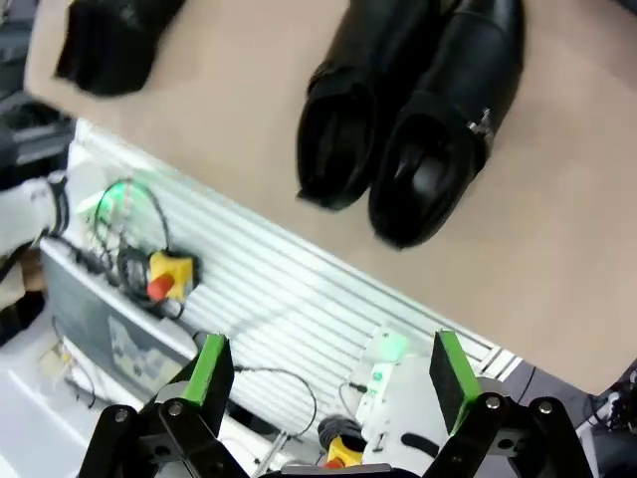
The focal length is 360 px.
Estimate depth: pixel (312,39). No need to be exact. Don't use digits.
thirteen inches

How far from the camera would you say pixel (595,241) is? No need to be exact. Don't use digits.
eleven inches

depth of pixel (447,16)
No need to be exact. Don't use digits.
ten inches

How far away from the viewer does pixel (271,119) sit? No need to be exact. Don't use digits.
fifteen inches

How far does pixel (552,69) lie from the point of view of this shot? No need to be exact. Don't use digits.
ten inches

